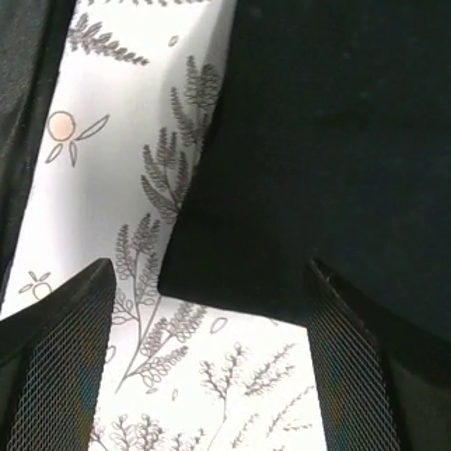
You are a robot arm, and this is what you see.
[INFO] the black cloth located at [437, 122] horizontal side vs hand: Right.
[INFO] gripper approach distance the black cloth located at [437, 122]: 49 mm.
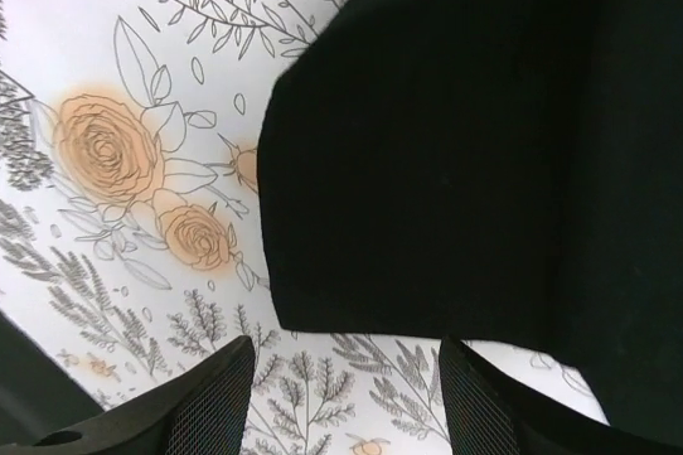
[INFO] the black cloth located at [507, 156] horizontal side vs hand: Right.
[INFO] gripper approach distance the black cloth located at [507, 156]: 38 mm.
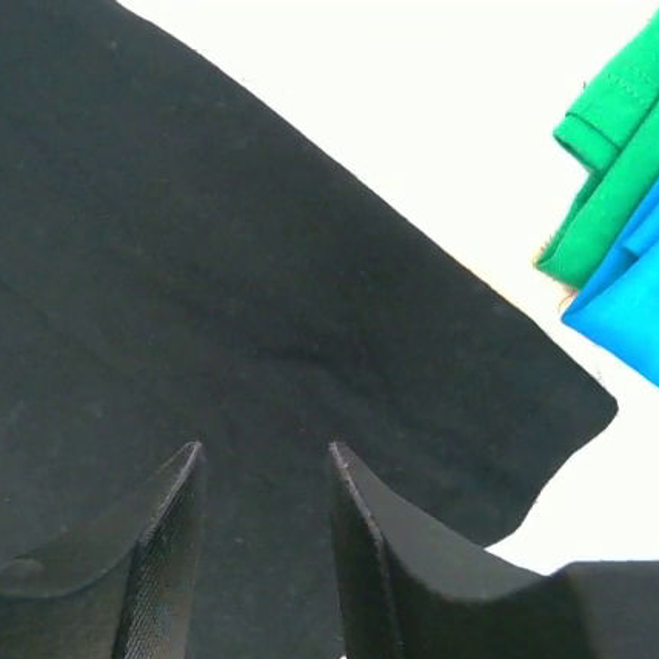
[INFO] the black cloth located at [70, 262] horizontal side vs hand: Left.
[INFO] gripper approach distance the green t-shirt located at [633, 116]: 111 mm.
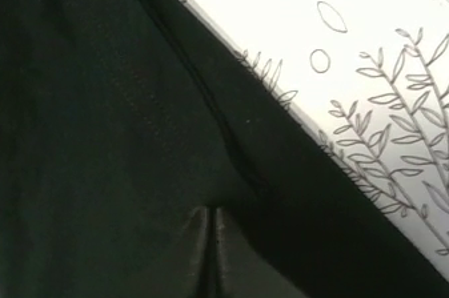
[INFO] the black cloth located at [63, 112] horizontal side vs hand: Left.
[INFO] gripper approach distance the black cloth: 56 mm.
